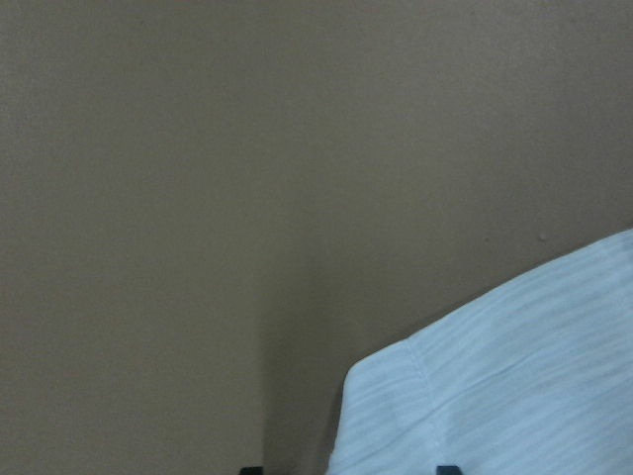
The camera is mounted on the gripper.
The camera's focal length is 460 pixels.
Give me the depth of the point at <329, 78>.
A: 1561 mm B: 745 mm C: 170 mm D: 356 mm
C
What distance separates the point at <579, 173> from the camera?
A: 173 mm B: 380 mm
A
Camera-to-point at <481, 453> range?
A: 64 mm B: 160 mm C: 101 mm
B
